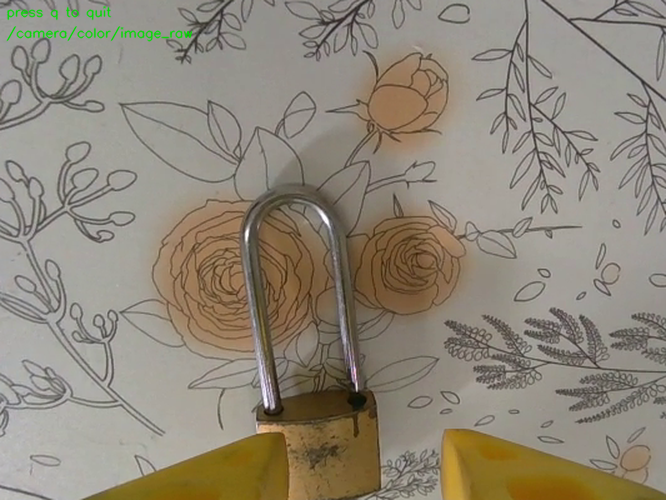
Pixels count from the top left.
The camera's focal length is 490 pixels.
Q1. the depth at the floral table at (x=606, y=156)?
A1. It's 118 millimetres away.

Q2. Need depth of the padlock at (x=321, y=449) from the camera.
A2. Estimated at 118 millimetres.

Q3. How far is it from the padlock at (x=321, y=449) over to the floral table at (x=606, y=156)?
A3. That's roughly 101 millimetres.

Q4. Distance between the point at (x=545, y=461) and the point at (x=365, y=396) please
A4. Estimated: 57 millimetres.

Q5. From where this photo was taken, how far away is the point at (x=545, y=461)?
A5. Approximately 72 millimetres.

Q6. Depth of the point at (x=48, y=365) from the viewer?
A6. Around 117 millimetres.

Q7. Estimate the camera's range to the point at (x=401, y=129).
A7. The point at (x=401, y=129) sits about 111 millimetres away.

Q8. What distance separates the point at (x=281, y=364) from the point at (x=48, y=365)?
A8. Around 55 millimetres.

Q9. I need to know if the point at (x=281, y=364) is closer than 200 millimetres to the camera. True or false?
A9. True

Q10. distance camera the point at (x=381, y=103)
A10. 109 millimetres from the camera.

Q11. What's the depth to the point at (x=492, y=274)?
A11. It's 124 millimetres away.

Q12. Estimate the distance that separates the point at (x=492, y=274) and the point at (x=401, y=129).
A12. Around 44 millimetres.

